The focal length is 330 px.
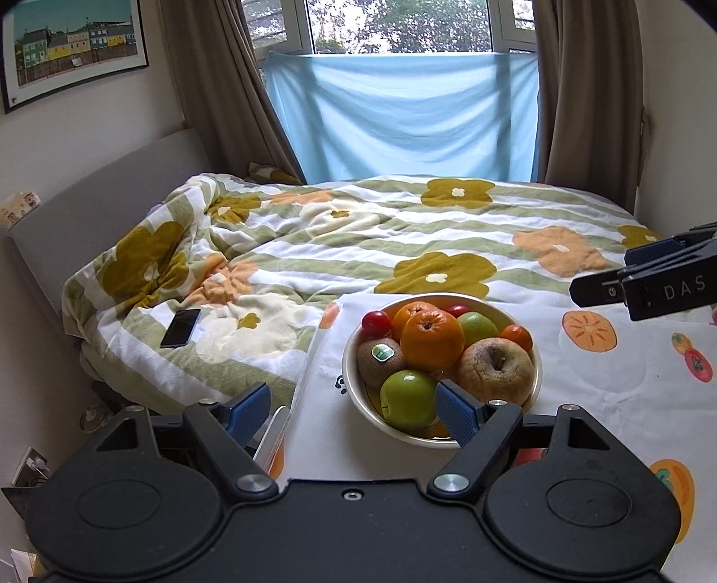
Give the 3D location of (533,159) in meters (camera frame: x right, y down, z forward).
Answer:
(0.867, -0.723, 1.310)

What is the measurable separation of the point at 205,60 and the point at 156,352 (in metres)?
1.433

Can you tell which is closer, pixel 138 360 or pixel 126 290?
pixel 138 360

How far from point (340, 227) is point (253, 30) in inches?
48.69

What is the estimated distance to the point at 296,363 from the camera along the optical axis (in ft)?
2.055

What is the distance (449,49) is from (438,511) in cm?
171.7

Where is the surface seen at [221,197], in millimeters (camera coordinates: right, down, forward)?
(-547, -471, 1267)

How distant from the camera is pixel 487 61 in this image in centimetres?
111.3

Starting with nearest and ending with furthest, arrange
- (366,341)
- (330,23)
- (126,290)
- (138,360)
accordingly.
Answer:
(366,341)
(138,360)
(126,290)
(330,23)

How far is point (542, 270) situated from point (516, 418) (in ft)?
2.620

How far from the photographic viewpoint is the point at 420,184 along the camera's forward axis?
4.018ft

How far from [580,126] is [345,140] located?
1135 millimetres

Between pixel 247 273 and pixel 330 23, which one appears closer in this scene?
pixel 247 273

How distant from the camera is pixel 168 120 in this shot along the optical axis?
1260 mm

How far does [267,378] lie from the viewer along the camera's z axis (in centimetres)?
60.8

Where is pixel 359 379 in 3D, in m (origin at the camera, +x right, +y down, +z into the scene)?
(0.007, 0.068, 0.328)

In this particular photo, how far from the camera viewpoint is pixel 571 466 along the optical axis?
0.057 m

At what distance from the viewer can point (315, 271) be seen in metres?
0.892

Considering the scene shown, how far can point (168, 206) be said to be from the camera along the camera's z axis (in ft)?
2.734

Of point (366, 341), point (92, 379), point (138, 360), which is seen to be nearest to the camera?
point (366, 341)

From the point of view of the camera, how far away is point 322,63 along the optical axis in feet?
4.175

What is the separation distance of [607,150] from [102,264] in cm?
196.3

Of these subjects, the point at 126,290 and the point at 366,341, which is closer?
the point at 366,341
